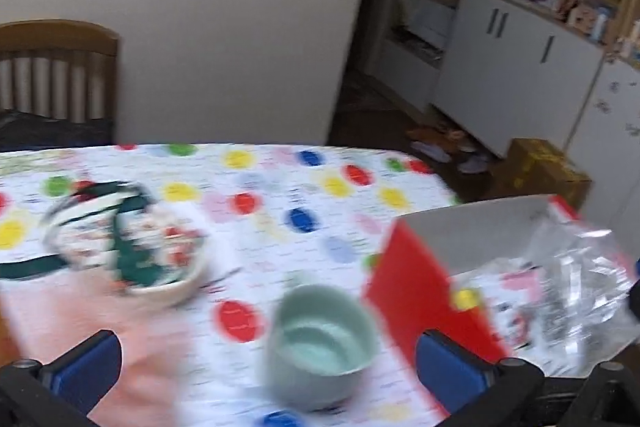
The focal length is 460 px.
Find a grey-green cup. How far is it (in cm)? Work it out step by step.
Location: (323, 340)
Edges: (284, 402), (348, 294)
Apparent size = √((348 − 284)² + (402 − 294)²) = 126 px
Real size ≈ 10.0 cm
Depth = focal length × real size / apparent size = 460 × 10.0 / 126 = 36.5 cm
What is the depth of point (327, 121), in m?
1.531
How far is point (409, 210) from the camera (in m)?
0.609
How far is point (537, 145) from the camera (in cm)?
179.1
